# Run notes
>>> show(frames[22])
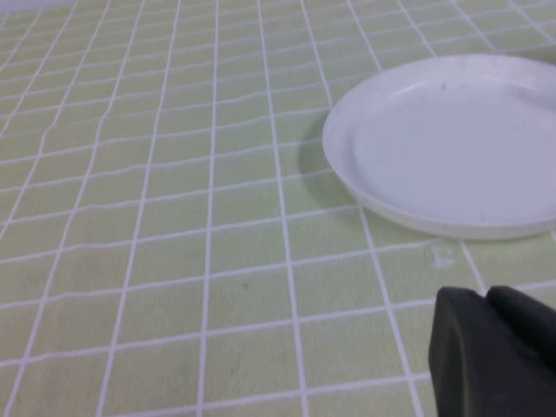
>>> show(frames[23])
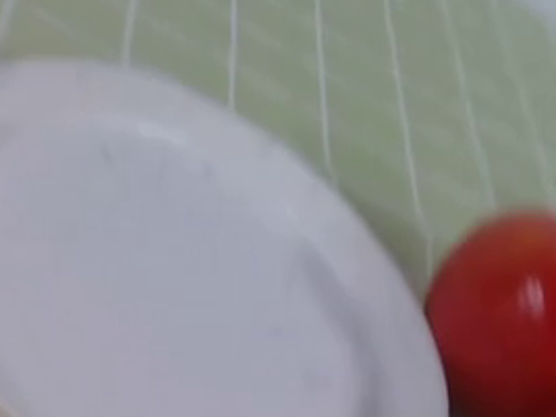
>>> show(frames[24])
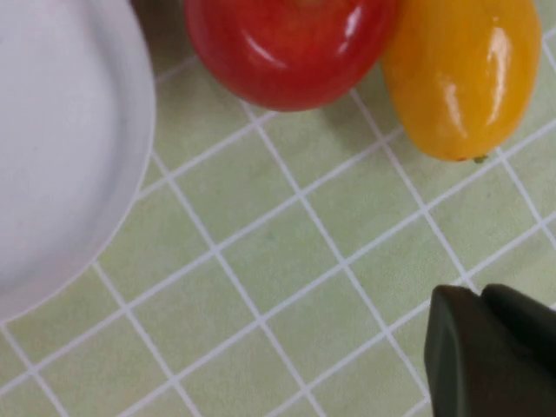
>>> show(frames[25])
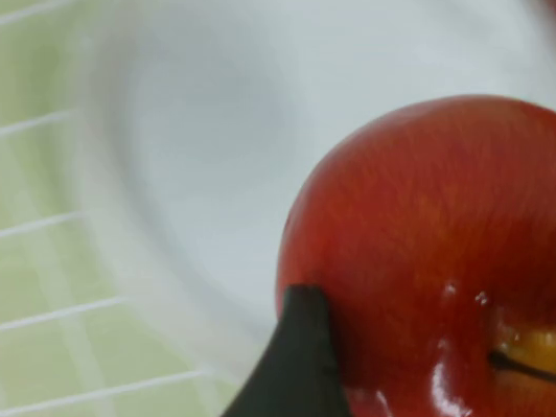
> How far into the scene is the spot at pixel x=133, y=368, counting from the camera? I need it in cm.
Approx. 27.2 centimetres.
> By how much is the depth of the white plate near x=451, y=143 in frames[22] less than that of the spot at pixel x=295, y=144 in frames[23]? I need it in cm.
14.8 centimetres.
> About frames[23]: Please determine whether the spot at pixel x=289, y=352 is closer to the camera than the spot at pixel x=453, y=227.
Yes.
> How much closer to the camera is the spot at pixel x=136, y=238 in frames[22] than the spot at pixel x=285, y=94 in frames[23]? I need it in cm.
18.5 centimetres.
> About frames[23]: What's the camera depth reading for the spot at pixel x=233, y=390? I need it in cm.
Approx. 37.3 centimetres.
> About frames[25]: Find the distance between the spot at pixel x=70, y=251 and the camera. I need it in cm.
Approx. 26.4 centimetres.
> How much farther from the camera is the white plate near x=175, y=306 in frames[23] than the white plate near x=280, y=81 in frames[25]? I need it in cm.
14.6 centimetres.
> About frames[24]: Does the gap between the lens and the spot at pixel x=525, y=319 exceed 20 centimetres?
No.
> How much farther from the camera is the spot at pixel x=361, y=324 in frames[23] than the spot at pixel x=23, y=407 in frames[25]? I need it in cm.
14.9 centimetres.
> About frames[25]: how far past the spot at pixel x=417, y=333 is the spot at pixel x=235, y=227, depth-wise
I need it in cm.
Approx. 15.7 centimetres.
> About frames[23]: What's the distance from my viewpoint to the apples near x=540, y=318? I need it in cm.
Approx. 40.0 centimetres.
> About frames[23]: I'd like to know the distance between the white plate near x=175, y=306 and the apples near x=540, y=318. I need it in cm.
Approx. 11.6 centimetres.
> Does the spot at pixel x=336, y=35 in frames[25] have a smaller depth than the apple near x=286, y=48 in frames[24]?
No.
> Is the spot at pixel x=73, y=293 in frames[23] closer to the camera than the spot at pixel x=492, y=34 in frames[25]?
No.
